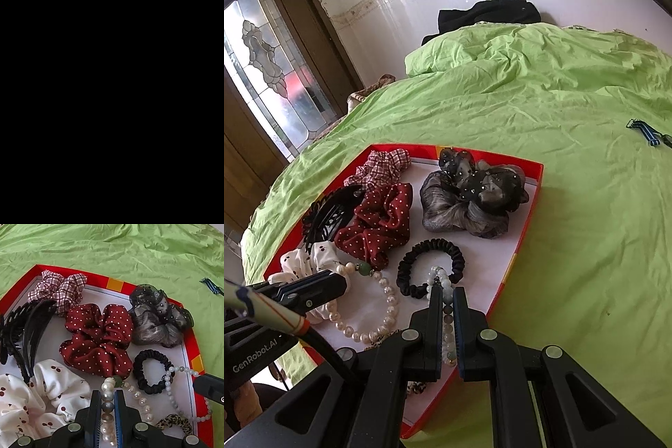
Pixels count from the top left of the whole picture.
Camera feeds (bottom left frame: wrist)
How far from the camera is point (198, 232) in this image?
46.0 centimetres

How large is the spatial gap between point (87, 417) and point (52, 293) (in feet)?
0.529

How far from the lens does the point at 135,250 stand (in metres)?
0.459

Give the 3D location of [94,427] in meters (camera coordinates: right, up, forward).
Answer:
(-0.009, -0.048, 0.076)

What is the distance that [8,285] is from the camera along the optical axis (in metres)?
0.225

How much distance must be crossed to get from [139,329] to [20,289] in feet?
0.580

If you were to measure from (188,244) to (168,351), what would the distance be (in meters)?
0.484

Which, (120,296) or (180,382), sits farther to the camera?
(120,296)

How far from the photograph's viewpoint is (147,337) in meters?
0.194

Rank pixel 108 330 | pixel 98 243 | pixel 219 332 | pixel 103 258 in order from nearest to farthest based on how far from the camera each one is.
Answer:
1. pixel 108 330
2. pixel 219 332
3. pixel 103 258
4. pixel 98 243

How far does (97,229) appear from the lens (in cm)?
42.6

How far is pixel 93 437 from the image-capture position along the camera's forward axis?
0.070 meters

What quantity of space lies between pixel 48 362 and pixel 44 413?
4.2 cm

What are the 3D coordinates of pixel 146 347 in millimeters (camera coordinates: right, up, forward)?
(44, -14, 206)

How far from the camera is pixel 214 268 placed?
1.634 ft

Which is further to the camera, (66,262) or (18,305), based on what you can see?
(66,262)

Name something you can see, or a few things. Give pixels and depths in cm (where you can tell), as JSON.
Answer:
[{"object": "plaid scrunchie", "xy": [59, 289], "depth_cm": 20.2}, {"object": "white cherry scrunchie", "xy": [24, 400], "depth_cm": 9.7}, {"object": "leopard hair tie", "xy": [175, 421]}, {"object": "red dotted scrunchie", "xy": [99, 342], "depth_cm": 16.2}, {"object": "grey scrunchie", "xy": [159, 324], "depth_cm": 20.0}, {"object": "black hair tie", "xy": [150, 372]}]

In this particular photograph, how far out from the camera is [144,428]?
7.2 centimetres
